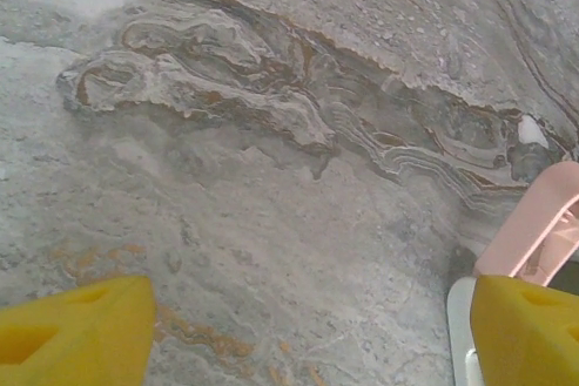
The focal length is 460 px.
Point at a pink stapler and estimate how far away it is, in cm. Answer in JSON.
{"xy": [560, 209], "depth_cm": 14.9}
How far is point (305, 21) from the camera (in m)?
0.210
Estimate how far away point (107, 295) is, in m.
0.079
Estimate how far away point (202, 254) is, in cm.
15.7
